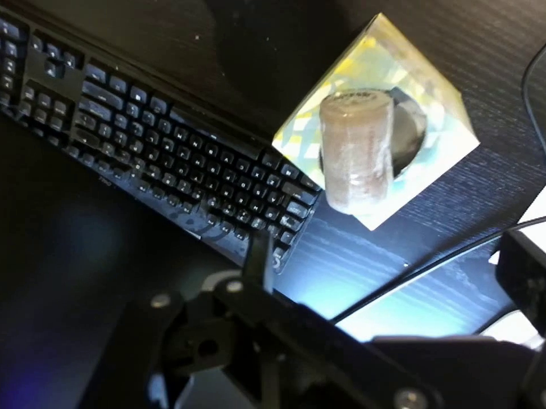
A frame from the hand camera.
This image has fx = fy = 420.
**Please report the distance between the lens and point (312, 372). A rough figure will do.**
0.08 m

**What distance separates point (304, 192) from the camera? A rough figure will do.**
0.46 m

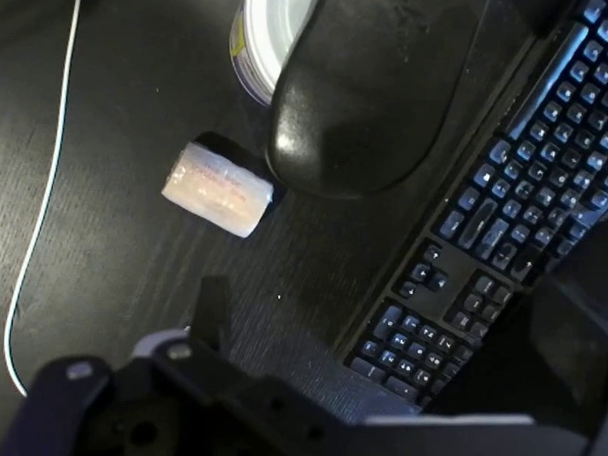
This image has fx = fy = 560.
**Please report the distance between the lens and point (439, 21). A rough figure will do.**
0.22 m

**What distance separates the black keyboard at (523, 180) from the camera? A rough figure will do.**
0.48 m

